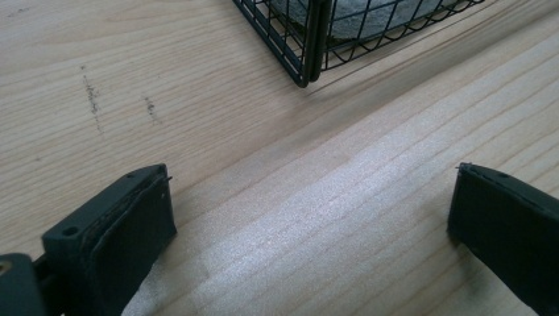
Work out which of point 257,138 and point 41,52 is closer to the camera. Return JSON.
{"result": "point 257,138"}
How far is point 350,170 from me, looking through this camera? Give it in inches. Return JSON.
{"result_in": 4.2}
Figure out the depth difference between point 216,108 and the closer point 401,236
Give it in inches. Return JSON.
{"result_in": 0.9}
